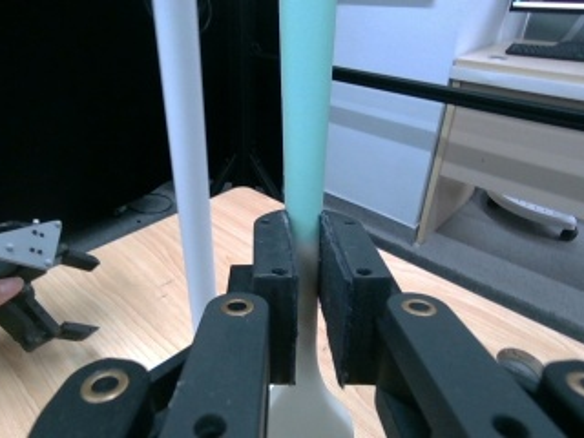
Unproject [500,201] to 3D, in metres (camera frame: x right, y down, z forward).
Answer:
(0.910, -0.076, 1.779)

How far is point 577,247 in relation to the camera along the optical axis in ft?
5.594

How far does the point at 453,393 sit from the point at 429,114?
4.993 feet

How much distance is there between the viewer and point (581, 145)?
119.8 cm

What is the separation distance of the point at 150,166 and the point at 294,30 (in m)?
1.838

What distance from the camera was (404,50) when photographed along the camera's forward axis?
139.0cm

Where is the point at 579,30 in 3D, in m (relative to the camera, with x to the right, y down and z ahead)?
(1.166, -0.768, 1.670)

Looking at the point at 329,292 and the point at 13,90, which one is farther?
the point at 13,90

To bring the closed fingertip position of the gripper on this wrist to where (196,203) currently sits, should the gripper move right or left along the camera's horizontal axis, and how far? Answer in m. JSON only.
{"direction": "left", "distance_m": 0.056}

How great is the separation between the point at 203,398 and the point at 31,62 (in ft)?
5.160

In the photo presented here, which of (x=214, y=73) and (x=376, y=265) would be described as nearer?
(x=376, y=265)

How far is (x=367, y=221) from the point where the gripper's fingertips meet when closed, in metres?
1.744

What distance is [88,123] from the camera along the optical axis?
148.4cm

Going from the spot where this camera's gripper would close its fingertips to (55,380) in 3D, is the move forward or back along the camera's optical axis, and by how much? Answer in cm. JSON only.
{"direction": "forward", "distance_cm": 29.3}

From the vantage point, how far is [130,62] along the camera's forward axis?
4.987ft

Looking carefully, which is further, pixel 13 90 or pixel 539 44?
pixel 539 44

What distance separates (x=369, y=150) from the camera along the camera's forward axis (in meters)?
1.688

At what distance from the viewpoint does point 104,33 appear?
4.603ft

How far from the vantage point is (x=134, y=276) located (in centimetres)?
55.7

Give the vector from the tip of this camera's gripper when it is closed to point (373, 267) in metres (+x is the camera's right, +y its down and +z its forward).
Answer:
(0.014, 0.003, -0.033)

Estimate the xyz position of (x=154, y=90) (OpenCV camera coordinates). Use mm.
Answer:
(-584, -545, 1644)

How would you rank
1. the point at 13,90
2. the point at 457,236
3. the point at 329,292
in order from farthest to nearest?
the point at 457,236 > the point at 13,90 > the point at 329,292

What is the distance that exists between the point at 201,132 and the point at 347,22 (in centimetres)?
148.6

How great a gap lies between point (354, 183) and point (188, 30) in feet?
5.500

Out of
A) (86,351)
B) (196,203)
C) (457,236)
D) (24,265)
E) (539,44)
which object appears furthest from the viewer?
(457,236)

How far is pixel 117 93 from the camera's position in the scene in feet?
5.012

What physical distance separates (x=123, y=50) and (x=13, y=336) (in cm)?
139.9
